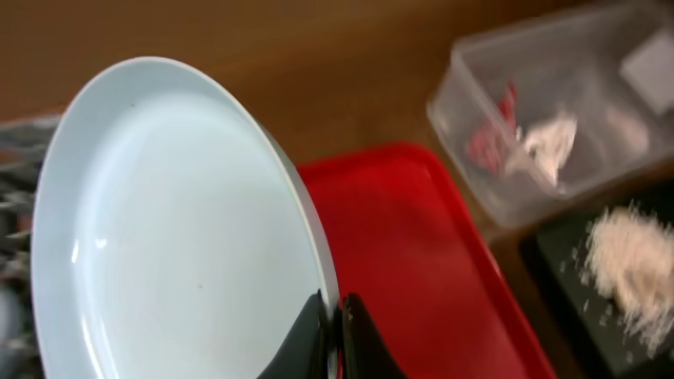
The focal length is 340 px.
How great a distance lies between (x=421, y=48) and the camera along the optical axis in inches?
19.30

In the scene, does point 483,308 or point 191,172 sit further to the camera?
point 483,308

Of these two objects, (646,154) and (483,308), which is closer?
(483,308)

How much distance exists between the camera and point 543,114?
1.502 ft

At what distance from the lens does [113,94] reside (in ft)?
0.53

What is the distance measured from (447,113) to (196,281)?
1.096 feet

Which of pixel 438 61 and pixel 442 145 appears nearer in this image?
pixel 442 145

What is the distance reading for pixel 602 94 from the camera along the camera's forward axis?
0.48m

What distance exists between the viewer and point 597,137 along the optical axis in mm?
451

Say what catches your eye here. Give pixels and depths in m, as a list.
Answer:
- white plate (167, 211): 0.164 m

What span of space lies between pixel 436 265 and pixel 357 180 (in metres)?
0.12

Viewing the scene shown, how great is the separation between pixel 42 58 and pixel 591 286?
0.69 meters

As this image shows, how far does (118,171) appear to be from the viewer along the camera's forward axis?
182mm

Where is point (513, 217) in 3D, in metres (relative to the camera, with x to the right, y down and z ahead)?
(0.195, 0.030, 0.376)

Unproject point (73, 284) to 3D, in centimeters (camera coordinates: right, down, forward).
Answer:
(-14.8, 5.3, 18.9)

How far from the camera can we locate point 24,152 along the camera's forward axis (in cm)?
28.0

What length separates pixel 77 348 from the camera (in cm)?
18.0

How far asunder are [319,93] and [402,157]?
0.14m
